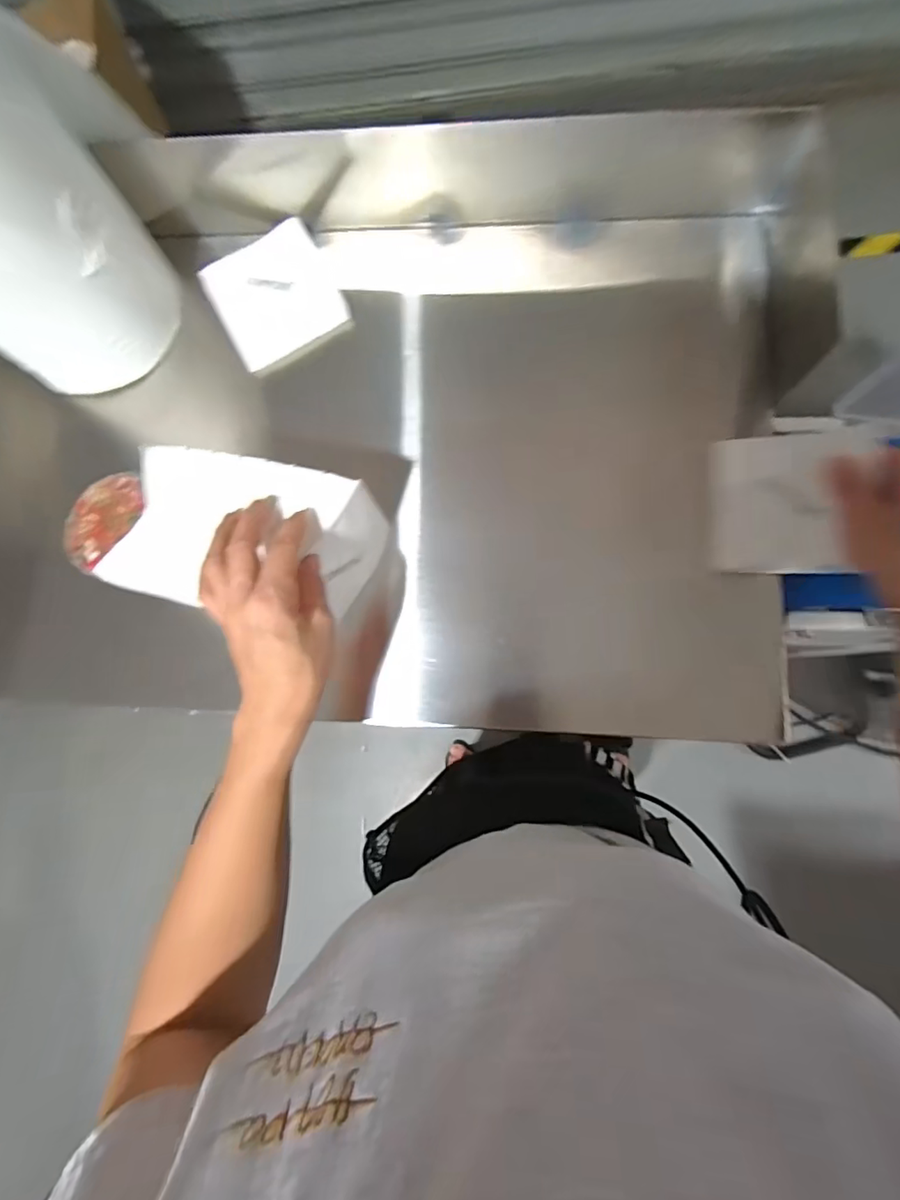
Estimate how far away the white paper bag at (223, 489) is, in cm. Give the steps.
Endpoints: (141, 513), (380, 561)
Actual size ≈ 20.3 cm
Size in pixels = √((380 - 141)² + (561 - 513)²) = 244 px
Focal length ≈ 530 px
Depth = focal length × actual size / size in pixels = 530 × 20.3 / 244 = 44.1 cm
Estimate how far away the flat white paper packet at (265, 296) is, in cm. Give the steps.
Endpoints: (248, 245), (307, 354)
Actual size ≈ 12.9 cm
Size in pixels = √((307 - 248)² + (354 - 245)²) = 124 px
Depth = focal length × actual size / size in pixels = 530 × 12.9 / 124 = 55.1 cm
